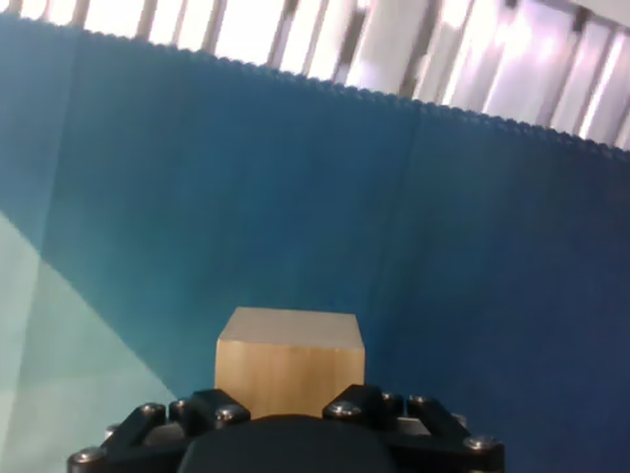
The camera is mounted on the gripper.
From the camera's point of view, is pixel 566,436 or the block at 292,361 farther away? Between the block at 292,361 and pixel 566,436, the one lying at greater depth is pixel 566,436.
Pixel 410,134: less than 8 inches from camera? No
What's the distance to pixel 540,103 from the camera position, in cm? Looking through the camera, pixel 540,103 is about 34.8 centimetres away.
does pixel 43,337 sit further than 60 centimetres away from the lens No
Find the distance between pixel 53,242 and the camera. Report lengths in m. Pixel 53,242 sits 0.377 metres from the camera.
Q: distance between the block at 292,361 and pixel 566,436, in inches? The segment joining the block at 292,361 and pixel 566,436 has a length of 10.6 inches.
